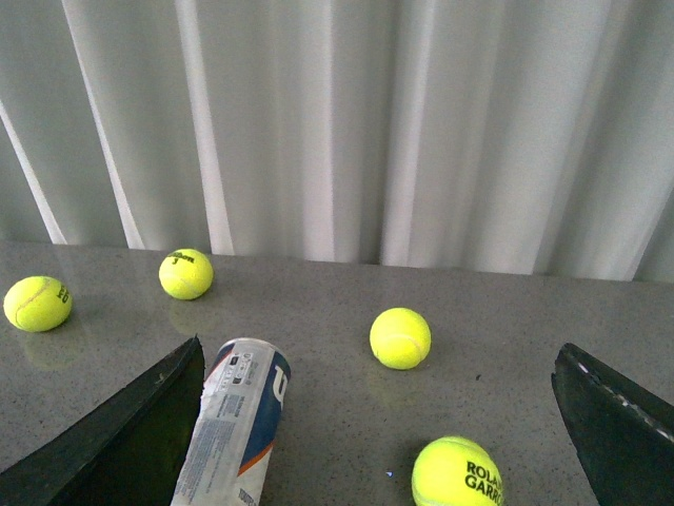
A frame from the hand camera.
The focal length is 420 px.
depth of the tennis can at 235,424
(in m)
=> 0.321 metres
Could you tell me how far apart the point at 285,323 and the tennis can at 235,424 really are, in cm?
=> 22.8 centimetres
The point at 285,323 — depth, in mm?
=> 545 millimetres
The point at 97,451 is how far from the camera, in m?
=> 0.065 metres
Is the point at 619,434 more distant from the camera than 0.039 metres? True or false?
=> true
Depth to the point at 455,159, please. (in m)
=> 0.593 metres
